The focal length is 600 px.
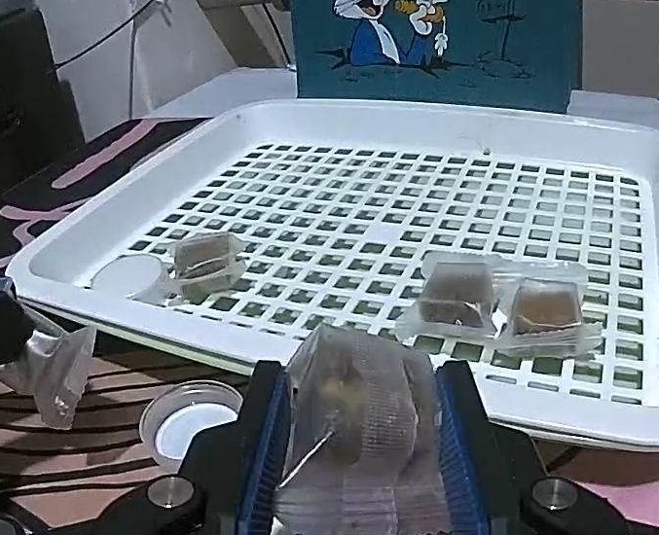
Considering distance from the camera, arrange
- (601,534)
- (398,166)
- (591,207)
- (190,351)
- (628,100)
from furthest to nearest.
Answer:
(628,100), (398,166), (591,207), (190,351), (601,534)

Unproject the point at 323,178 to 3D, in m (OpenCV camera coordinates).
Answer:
(-0.004, -0.056, 0.373)

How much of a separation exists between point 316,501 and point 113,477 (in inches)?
4.91

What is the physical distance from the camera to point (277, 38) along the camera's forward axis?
804 millimetres

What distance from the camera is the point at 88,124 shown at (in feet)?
2.199

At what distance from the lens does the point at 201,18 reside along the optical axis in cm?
66.5

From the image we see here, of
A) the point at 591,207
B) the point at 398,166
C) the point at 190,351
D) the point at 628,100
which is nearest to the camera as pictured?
the point at 190,351

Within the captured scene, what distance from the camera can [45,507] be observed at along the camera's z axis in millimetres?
193

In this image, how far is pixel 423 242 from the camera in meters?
0.299

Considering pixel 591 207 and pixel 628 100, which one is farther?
pixel 628 100

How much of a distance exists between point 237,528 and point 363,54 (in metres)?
0.508

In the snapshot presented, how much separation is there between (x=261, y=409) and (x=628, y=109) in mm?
497

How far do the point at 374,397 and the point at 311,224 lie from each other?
21.2cm

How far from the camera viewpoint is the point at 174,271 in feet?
0.908

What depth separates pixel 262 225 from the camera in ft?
1.089

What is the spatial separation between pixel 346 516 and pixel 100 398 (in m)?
0.165

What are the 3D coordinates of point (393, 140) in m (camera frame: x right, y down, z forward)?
(0.044, -0.087, 0.403)

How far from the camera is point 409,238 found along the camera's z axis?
30.6 centimetres

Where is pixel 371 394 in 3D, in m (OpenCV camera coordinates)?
(0.008, 0.026, 0.122)

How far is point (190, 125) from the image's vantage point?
0.500 m

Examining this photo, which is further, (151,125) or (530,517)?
(151,125)

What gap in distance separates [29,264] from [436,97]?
0.376m

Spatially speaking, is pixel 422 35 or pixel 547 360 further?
pixel 422 35
